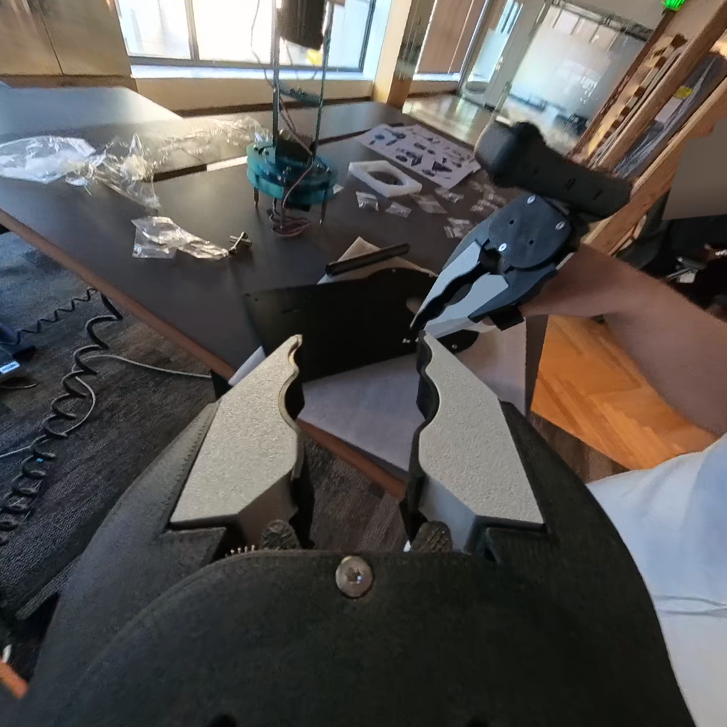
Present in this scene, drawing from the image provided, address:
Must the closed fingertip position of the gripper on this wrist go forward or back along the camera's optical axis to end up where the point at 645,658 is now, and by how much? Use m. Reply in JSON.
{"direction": "back", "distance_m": 0.108}

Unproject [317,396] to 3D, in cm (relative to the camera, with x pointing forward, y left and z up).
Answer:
(27.9, 4.2, -3.0)

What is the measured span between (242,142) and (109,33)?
2.836 m

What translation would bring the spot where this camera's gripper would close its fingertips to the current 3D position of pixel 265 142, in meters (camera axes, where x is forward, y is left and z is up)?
(0.270, 0.136, 0.292)

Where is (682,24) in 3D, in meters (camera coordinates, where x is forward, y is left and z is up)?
(4.453, -4.652, 4.956)

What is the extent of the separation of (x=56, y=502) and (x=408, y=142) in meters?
1.574

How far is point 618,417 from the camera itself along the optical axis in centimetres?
201.3

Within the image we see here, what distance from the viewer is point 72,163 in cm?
38.3

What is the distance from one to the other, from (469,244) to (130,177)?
44.2 cm

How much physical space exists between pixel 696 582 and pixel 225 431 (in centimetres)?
26.3

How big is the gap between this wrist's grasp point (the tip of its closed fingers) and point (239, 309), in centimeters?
22.0

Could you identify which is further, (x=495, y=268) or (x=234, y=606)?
(x=495, y=268)

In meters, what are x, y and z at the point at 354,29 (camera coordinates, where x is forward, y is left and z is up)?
(4.854, 0.142, 5.312)

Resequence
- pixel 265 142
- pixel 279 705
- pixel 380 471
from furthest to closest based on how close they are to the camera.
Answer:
pixel 265 142 → pixel 380 471 → pixel 279 705

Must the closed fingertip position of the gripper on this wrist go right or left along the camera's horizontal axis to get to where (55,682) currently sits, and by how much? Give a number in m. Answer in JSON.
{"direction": "left", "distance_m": 0.043}

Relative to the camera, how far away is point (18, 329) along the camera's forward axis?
4.338ft

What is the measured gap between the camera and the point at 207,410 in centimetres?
9.0

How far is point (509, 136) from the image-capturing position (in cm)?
17.8

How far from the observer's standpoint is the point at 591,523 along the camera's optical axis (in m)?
0.061

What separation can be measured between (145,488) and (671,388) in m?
0.419

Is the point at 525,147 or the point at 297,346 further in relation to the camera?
the point at 525,147

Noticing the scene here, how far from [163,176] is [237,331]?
331 millimetres

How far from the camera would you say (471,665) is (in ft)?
0.135

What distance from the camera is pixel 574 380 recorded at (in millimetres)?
2141

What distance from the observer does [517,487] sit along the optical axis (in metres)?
0.068

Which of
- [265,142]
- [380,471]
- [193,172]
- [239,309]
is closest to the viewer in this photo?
[380,471]

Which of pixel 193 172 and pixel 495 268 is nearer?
pixel 495 268
